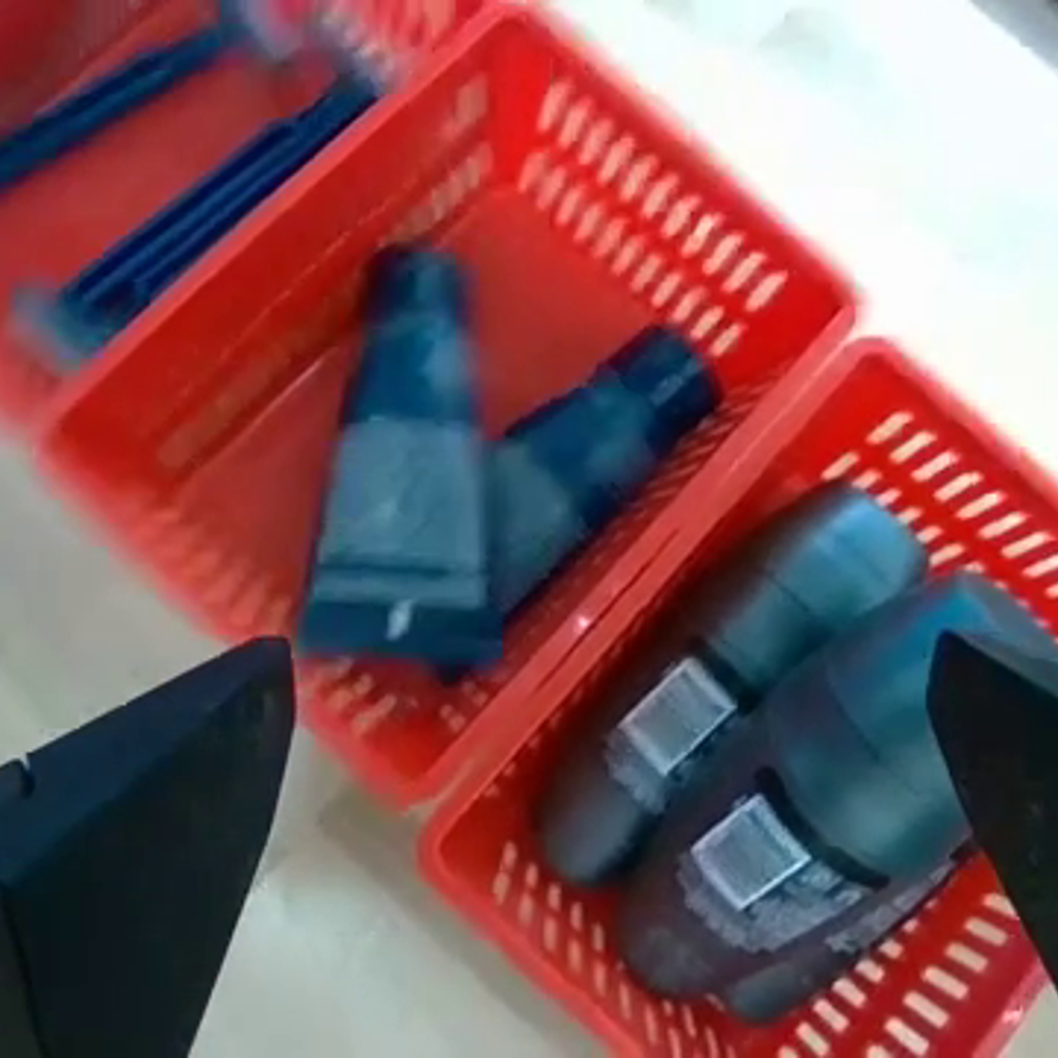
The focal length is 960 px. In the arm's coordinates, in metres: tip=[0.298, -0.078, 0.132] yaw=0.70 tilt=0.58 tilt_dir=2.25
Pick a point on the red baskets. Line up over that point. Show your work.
Red baskets: at (609, 119)
Spot straight below the gripper: (580, 718)
Gap right in the picture ≈ 0.006 m
Gap up in the picture ≈ 0.140 m
Picture right, in the arm's axes = (cos(yaw), sin(yaw)) = (cos(0.70), sin(0.70)) = (0.765, 0.644)
Picture up, in the arm's axes = (-sin(yaw), cos(yaw)) = (-0.644, 0.765)
Move = gap right × picture right + gap up × picture up = 0.006 × (0.765, 0.644) + 0.140 × (-0.644, 0.765) = (-0.086, 0.111) m
Goal = tip + move = (0.298, -0.078) + (-0.086, 0.111) = (0.212, 0.033) m
Distance to move = √((-0.086)² + 0.111²) = 0.140 m
Lined up to begin with (within 0.02 m)? 0.140 ≥ 0.02, so no
